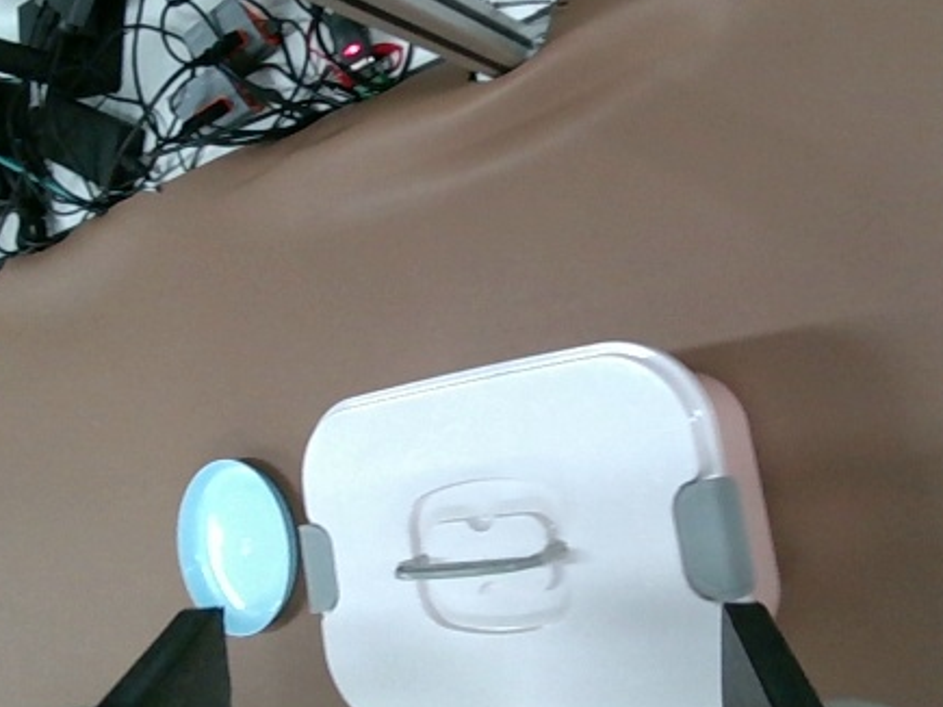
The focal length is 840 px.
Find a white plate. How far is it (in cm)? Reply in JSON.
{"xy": [237, 545], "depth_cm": 90.5}
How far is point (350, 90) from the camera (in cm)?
82.6
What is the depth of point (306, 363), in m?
0.856
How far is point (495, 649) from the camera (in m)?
0.538
